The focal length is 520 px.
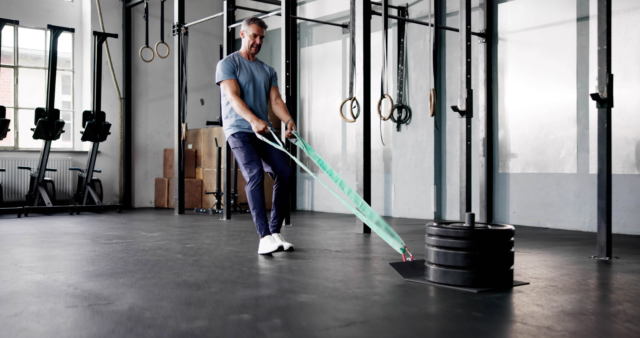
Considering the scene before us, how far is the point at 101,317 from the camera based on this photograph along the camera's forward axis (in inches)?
71.8

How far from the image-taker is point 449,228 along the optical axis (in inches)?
88.2

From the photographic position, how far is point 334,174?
8.93 ft

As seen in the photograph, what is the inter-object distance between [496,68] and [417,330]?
4.64 m

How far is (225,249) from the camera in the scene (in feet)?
11.6

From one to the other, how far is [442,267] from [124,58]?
7653 mm

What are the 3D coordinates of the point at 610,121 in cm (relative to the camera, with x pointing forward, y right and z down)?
(318, 177, -29)

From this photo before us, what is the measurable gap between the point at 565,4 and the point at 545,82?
764 millimetres

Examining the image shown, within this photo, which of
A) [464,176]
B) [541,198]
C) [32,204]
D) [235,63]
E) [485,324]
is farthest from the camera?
[32,204]

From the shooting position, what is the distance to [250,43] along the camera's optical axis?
11.3 ft

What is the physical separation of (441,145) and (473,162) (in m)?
0.46

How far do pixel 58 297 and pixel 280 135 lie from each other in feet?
16.0

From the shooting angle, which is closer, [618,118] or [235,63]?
[235,63]

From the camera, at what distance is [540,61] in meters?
5.31

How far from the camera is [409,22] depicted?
255 inches

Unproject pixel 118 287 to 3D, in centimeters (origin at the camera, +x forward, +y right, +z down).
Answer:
(232, -90, 53)

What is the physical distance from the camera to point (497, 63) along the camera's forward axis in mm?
5691

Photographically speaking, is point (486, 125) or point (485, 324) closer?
point (485, 324)

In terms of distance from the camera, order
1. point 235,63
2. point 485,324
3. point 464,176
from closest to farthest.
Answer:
1. point 485,324
2. point 235,63
3. point 464,176

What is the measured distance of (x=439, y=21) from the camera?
613 centimetres

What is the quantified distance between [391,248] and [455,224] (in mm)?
1215

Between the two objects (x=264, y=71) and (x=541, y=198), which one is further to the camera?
(x=541, y=198)

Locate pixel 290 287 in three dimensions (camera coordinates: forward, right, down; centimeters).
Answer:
(233, -13, 53)
